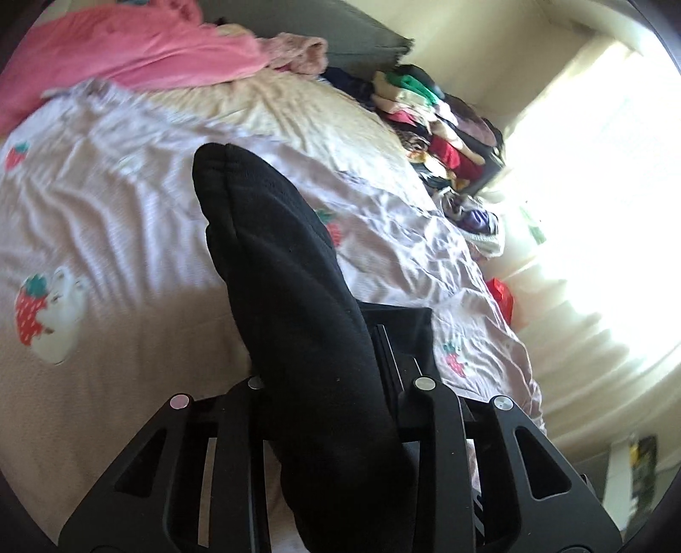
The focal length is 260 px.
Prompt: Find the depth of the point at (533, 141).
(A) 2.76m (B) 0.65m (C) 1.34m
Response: C

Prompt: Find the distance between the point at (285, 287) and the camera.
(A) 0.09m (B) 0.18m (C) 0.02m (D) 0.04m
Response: A

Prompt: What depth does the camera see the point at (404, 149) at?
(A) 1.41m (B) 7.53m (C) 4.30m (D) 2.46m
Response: A

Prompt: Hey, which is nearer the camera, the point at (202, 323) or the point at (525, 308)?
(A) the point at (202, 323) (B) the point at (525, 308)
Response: A

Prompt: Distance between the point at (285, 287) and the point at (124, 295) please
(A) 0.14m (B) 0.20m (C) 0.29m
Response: B

